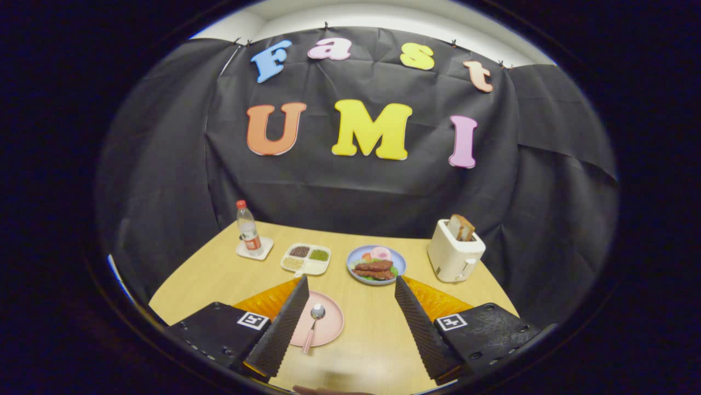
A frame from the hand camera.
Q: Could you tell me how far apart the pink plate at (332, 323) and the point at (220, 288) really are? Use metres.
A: about 0.362 metres
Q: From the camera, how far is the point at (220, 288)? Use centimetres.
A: about 35.3 centimetres
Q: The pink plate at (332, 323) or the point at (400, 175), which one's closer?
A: the pink plate at (332, 323)
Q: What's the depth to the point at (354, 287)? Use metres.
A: about 0.479 metres
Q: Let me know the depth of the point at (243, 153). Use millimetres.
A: about 759 millimetres
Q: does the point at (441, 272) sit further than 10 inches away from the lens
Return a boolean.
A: true
